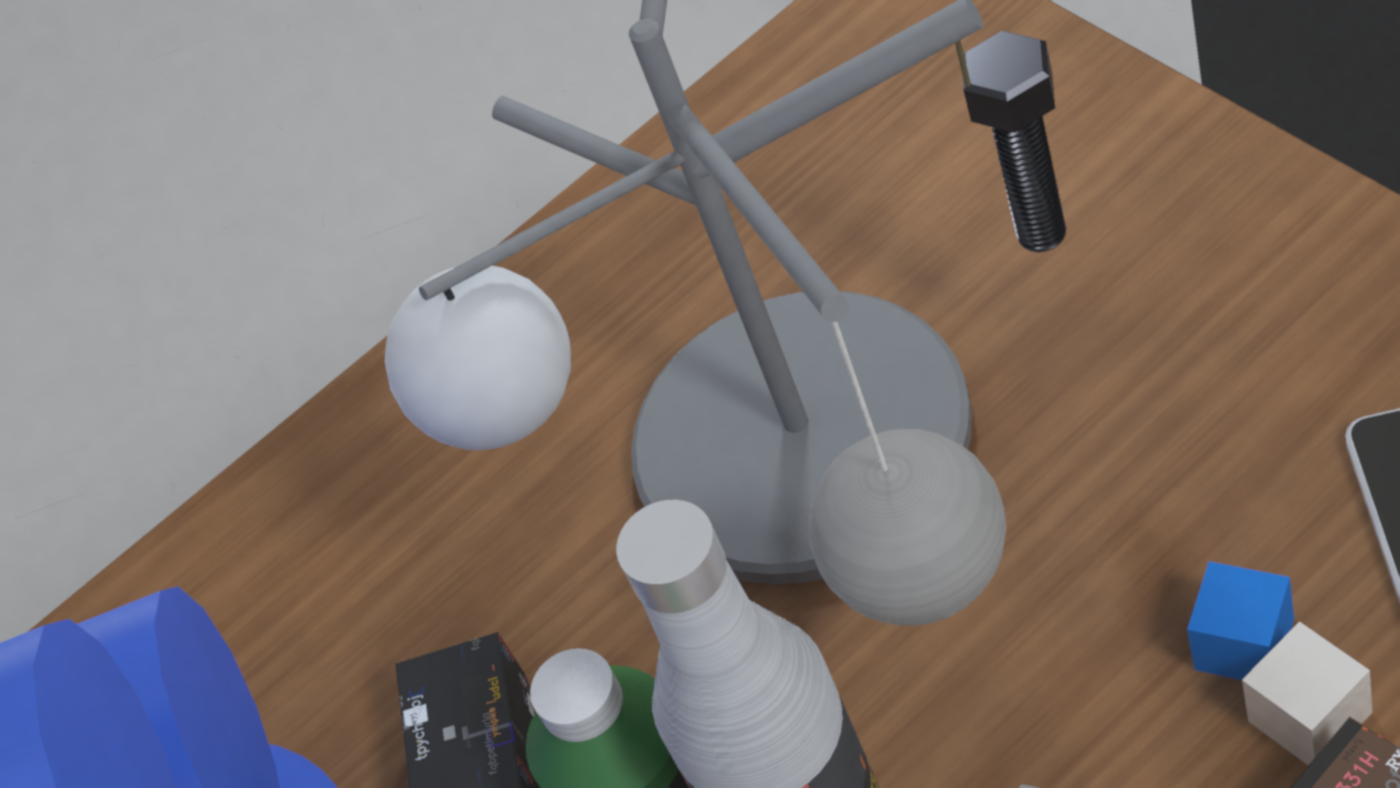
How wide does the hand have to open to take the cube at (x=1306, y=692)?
4 cm
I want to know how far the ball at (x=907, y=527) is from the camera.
75 cm
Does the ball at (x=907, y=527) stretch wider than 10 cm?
no
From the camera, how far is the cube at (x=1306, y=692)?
82 cm
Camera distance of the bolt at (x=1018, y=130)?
84 cm
